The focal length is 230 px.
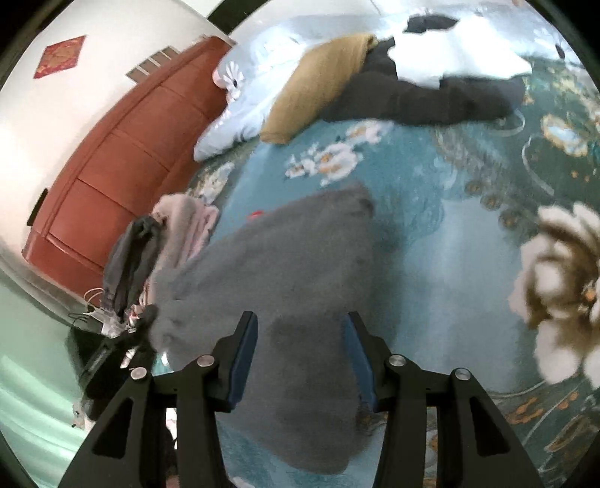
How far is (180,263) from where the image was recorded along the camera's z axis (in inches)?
17.49

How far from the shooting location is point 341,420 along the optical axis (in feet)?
0.477

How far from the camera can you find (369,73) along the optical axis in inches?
12.39

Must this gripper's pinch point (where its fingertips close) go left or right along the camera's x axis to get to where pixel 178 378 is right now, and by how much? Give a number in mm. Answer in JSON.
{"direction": "left", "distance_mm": 48}

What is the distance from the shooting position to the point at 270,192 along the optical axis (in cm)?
42.4

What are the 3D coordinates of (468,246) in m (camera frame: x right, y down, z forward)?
(0.144, -0.010, 0.158)

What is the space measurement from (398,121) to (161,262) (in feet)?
1.624

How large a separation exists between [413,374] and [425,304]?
0.378ft

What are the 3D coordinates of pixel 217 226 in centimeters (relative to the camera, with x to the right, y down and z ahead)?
(-18.7, -7.2, 50.3)

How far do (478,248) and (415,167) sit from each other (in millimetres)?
129

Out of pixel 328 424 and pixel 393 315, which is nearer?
pixel 328 424

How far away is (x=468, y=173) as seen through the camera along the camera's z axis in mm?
181

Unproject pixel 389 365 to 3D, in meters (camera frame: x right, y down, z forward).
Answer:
(0.033, 0.039, 0.074)

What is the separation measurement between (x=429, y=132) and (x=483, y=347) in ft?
0.868

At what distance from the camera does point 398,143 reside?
0.880ft

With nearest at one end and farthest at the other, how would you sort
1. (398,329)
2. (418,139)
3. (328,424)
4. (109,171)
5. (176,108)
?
(328,424) → (398,329) → (418,139) → (109,171) → (176,108)

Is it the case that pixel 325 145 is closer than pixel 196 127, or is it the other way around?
pixel 325 145

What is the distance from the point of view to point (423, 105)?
232 mm

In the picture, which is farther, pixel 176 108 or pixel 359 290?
pixel 176 108

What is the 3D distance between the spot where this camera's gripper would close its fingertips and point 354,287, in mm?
68

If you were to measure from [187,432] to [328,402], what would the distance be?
0.136 meters

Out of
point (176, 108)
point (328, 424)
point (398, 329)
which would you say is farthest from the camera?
point (176, 108)

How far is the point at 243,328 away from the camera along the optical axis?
0.104m

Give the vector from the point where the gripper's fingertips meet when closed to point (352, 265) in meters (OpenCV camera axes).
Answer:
(0.043, -0.030, 0.059)

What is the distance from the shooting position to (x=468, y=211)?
169 mm

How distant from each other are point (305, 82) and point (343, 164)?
0.843ft

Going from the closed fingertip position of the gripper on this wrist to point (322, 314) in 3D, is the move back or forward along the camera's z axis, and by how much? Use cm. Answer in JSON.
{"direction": "forward", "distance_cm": 4.8}
